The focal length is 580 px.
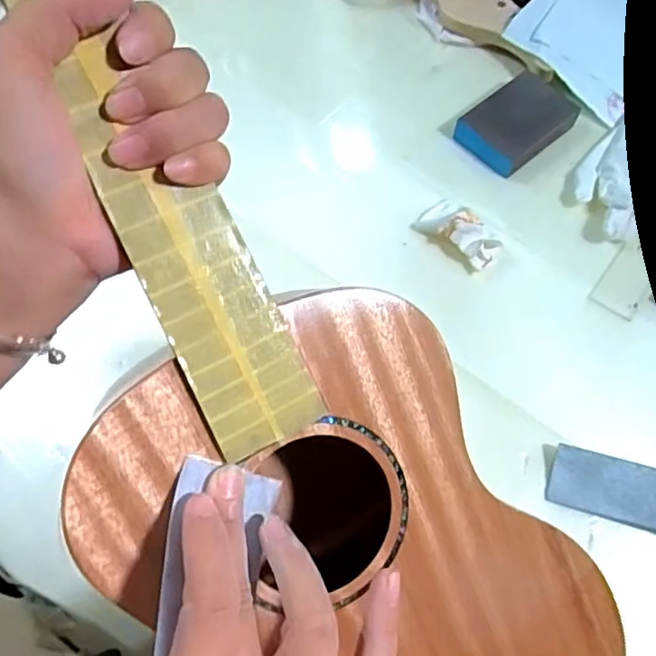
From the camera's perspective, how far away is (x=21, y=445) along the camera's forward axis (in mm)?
456

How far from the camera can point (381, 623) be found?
20.4 centimetres

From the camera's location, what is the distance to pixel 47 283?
0.699 ft

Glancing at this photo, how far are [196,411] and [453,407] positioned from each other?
0.117 meters

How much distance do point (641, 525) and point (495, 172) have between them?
0.322 metres

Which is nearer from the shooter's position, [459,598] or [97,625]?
[459,598]

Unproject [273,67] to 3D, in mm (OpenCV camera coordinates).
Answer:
(-62, -296, 657)

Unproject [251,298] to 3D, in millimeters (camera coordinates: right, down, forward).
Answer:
(-30, -12, 231)

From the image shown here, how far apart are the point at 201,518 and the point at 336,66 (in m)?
0.565

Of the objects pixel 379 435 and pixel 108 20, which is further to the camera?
pixel 379 435

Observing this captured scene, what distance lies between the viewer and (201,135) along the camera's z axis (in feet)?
0.708

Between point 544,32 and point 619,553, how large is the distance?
47.8cm

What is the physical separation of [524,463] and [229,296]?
0.980 ft

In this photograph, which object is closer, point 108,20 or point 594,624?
point 108,20

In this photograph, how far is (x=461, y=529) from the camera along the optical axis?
272 mm

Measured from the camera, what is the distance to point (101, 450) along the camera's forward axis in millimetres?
220

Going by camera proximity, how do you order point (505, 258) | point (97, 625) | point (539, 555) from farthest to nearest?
point (505, 258) → point (97, 625) → point (539, 555)

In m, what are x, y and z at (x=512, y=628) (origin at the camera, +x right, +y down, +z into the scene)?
(0.090, 0.146, 0.282)

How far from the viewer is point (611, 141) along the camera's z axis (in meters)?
0.549

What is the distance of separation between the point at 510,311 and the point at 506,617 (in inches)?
10.72

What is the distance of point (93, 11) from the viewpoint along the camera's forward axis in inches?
7.77

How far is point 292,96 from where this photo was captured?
0.645m

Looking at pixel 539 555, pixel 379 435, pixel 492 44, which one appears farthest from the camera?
pixel 492 44
